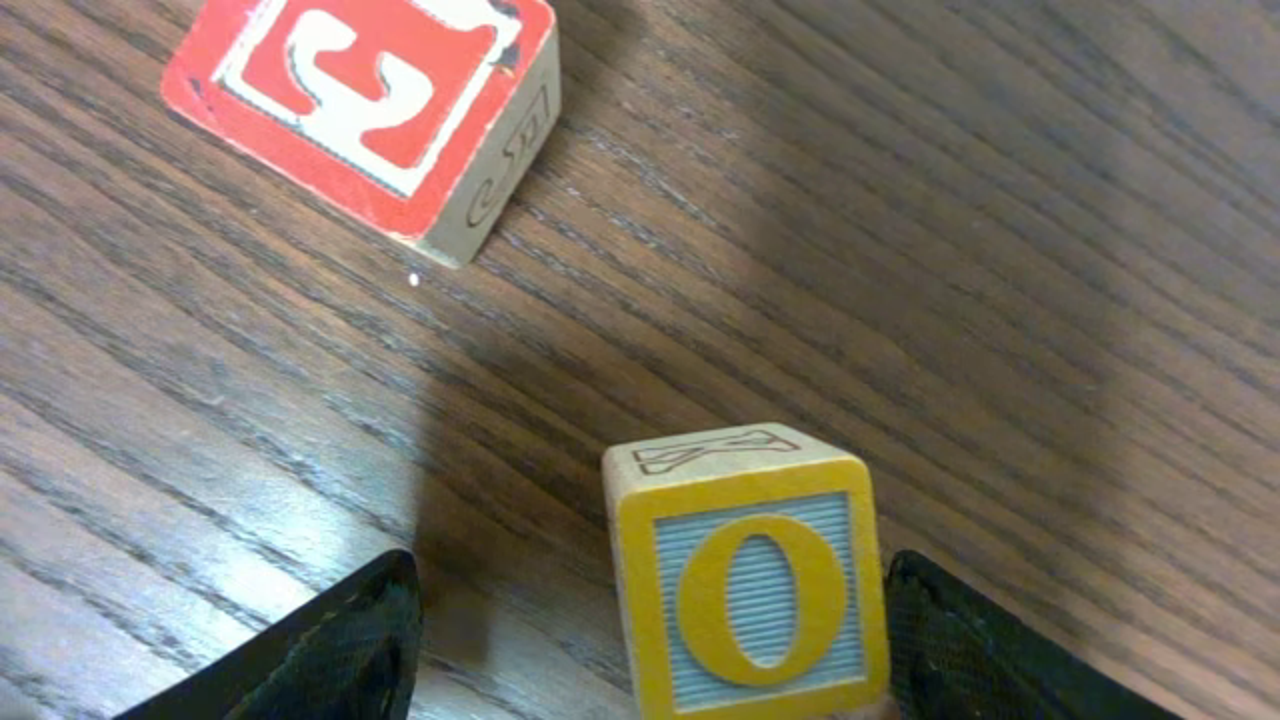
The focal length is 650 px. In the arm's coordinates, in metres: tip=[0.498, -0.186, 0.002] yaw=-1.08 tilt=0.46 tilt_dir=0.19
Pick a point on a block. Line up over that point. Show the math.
Block: pixel (741, 501)
Where the gripper would land: (638, 590)
Error right in the picture ≈ 0.008 m
Error up in the picture ≈ 0.019 m
Picture right, in the arm's axes = (cos(yaw), sin(yaw)) = (cos(-1.08), sin(-1.08)) = (0.471, -0.882)
Picture up, in the arm's axes = (-sin(yaw), cos(yaw)) = (0.882, 0.471)
Move = error right × picture right + error up × picture up = 0.008 × (0.471, -0.882) + 0.019 × (0.882, 0.471) = (0.021, 0.002) m
Target = tip + move = (0.498, -0.186) + (0.021, 0.002) = (0.519, -0.184) m
Length of the move = √(0.021² + 0.002²) = 0.021 m
Already lined up (within 0.02 m)? 0.021 ≥ 0.02, so no
